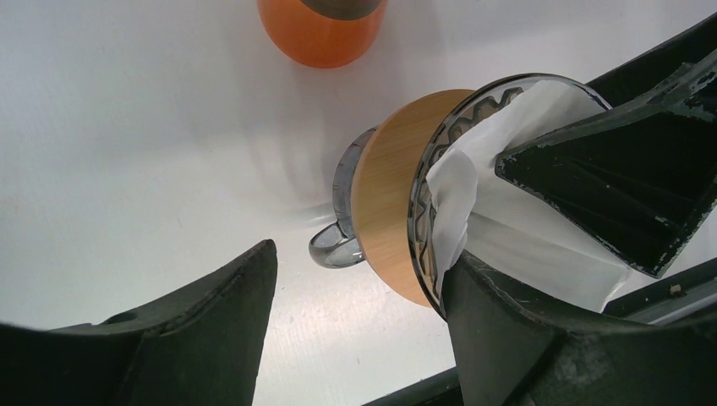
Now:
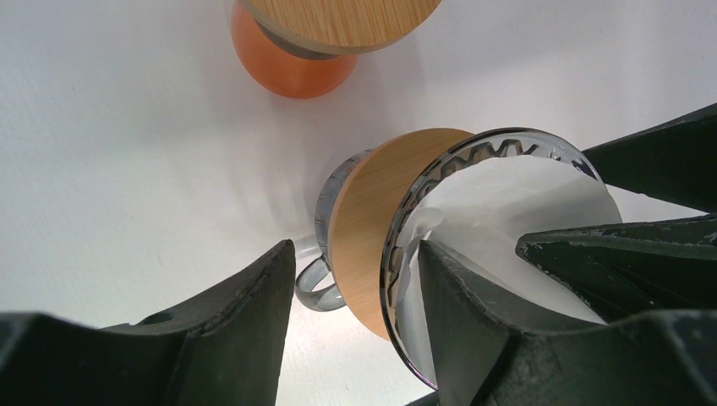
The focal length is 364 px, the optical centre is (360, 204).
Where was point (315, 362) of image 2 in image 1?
[330, 332]
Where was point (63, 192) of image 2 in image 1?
[92, 152]
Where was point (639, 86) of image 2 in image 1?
hidden
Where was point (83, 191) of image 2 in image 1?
[110, 152]
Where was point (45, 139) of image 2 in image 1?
[76, 100]
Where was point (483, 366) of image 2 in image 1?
on the gripper
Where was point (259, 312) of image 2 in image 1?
on the gripper
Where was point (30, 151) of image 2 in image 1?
[63, 111]
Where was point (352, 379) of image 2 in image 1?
[366, 351]
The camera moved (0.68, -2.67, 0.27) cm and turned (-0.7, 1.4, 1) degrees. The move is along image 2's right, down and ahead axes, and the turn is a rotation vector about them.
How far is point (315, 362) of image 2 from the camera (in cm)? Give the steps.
Same point in image 1: (330, 332)
Lens distortion: small
Corrected for the turn = (330, 332) rotated by (0.7, -1.4, -1) degrees = (323, 328)
Disparity in y = 328 − 362 = -34 px
Pixels from centre = 328 − 204 = 124 px
Depth = (focal length × move down − pixels from centre × move ahead) ÷ disparity = (364 × (-2.67) − 124 × 0.27) ÷ (-34) = (-971.88 − 33.48) ÷ (-34) = -1005.36 ÷ (-34) = 29.6 cm
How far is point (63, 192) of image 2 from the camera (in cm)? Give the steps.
Same point in image 1: (92, 152)
Lens distortion: small
Corrected for the turn = (92, 152) rotated by (0.7, -1.4, -1) degrees = (77, 151)
Disparity in y = 151 − 192 = -41 px
Pixels from centre = 151 − 204 = -53 px
Depth = (focal length × move down − pixels from centre × move ahead) ÷ disparity = (364 × (-2.67) − (-53) × 0.27) ÷ (-41) = (-971.88 − (-14.31)) ÷ (-41) = -957.57 ÷ (-41) = 23.4 cm
